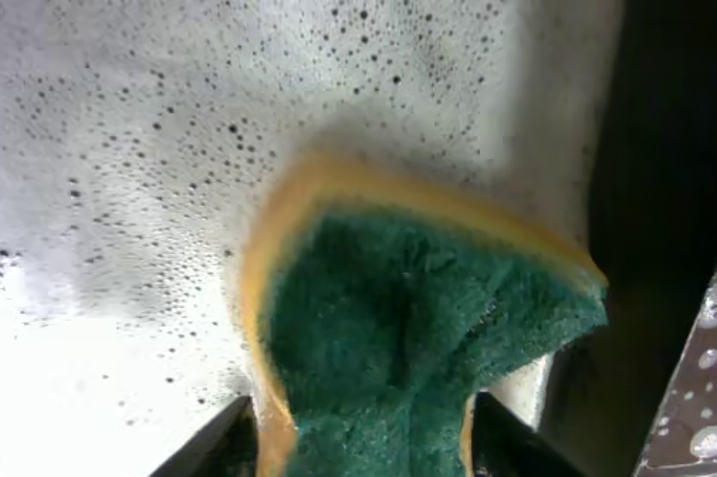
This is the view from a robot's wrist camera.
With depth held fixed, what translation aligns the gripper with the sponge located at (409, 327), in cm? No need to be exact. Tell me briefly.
Slide 1 centimeter to the right and 2 centimeters up.
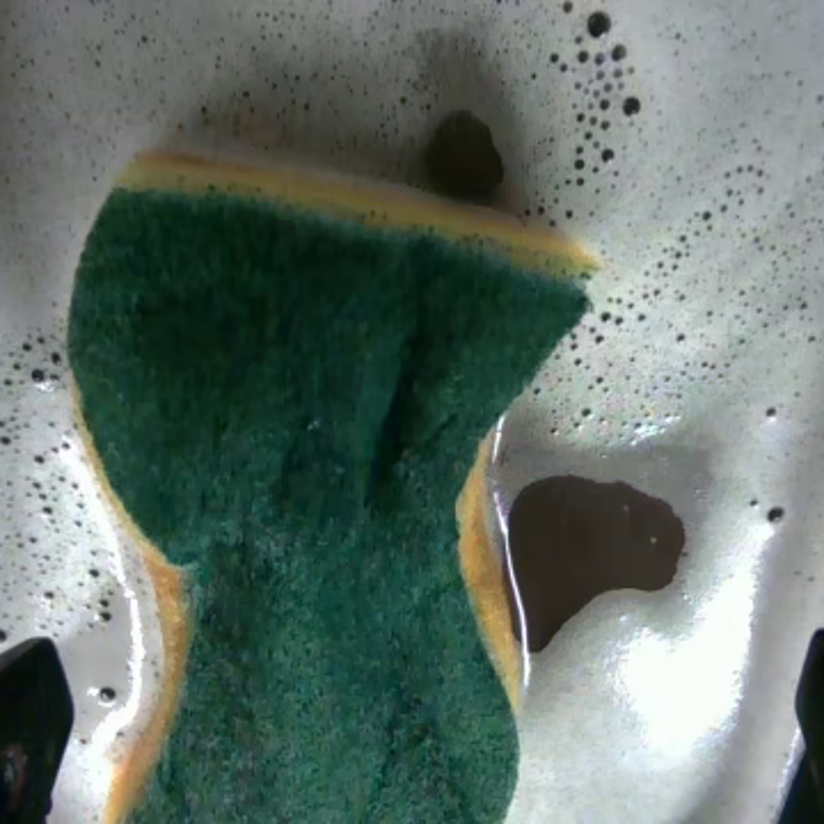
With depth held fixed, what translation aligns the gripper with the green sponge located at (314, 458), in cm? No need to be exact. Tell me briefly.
Slide 2 centimeters to the left and 2 centimeters up.
